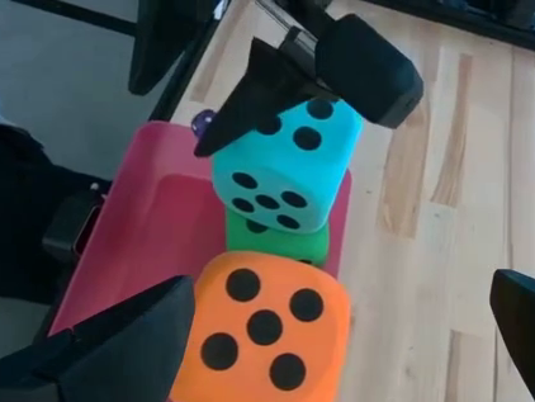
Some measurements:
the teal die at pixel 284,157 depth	9.4 in
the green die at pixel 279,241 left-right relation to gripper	left
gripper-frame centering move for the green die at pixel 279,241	1.4 in to the left and 2.4 in down
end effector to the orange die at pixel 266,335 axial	2.7 in
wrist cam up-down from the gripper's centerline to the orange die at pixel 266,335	2.4 in down
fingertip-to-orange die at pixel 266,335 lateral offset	1.3 in to the left
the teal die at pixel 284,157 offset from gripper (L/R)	1.1 in to the left
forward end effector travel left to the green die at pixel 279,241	7.2 in
